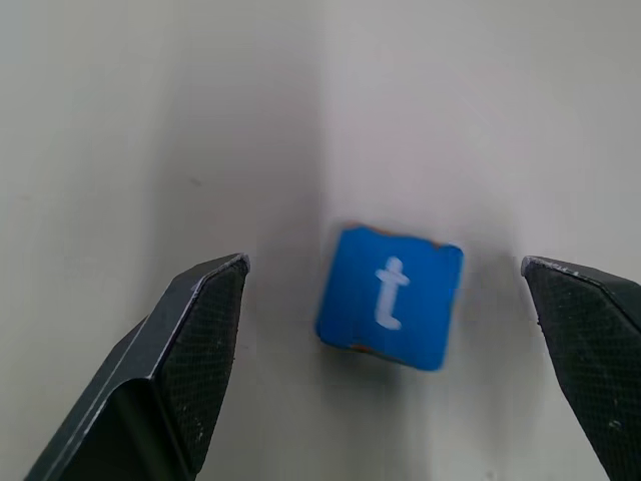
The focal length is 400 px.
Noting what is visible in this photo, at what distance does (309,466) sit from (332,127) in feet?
0.311

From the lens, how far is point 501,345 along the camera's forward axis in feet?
0.335

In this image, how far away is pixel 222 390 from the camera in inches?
3.12

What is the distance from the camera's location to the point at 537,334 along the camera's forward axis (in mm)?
103

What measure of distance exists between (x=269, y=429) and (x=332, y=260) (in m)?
0.045

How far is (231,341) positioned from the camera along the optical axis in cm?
8.7

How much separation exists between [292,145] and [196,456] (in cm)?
8.7

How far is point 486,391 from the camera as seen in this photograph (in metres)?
0.099

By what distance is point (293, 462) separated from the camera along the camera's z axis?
3.63 inches

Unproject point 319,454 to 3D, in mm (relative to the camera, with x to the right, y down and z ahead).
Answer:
(1, 51, 94)

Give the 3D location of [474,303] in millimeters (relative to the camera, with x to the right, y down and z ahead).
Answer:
(43, 17, 105)

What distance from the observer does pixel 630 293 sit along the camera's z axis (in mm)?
70

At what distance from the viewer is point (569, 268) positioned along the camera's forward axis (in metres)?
0.084

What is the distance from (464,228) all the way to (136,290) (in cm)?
9.3

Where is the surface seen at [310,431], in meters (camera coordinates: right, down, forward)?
(-0.001, 0.046, 0.095)

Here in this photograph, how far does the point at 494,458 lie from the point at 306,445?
0.045 m

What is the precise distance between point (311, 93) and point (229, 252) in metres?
0.059

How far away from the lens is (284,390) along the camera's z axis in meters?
0.097
